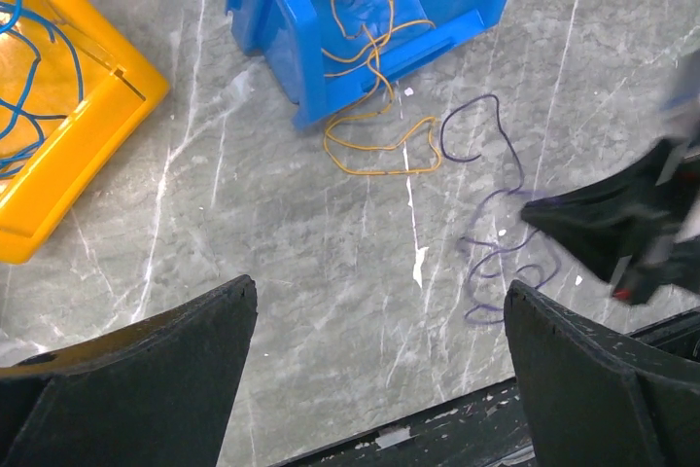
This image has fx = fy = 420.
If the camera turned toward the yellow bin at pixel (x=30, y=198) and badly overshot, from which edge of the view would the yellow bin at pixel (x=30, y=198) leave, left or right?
Right
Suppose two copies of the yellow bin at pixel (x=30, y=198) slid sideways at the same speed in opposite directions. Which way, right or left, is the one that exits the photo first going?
Left
